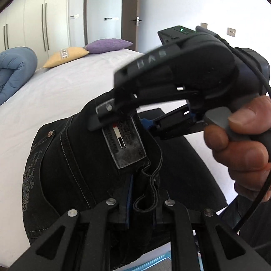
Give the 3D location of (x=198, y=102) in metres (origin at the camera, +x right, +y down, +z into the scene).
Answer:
(0.052, -0.029, 0.096)

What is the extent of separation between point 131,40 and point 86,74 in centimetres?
197.8

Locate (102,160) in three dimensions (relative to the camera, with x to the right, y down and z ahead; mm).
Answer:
(-34, 25, 131)

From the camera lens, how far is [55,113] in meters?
0.313

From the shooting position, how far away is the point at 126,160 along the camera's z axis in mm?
129

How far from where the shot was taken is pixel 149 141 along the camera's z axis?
5.08 inches

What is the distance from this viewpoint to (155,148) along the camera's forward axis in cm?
12.7

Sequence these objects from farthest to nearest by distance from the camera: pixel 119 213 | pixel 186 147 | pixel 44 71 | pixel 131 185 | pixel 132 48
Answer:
pixel 132 48 → pixel 44 71 → pixel 186 147 → pixel 131 185 → pixel 119 213

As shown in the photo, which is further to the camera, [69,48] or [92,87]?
[69,48]

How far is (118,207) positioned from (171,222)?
36 mm

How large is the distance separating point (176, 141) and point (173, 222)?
163 millimetres

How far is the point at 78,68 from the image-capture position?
0.619 m

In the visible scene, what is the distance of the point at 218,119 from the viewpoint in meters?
0.082

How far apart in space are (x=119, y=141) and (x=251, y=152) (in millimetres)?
117

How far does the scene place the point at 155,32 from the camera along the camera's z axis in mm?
1453

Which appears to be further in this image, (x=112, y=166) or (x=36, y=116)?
(x=36, y=116)

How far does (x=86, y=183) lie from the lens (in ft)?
0.420
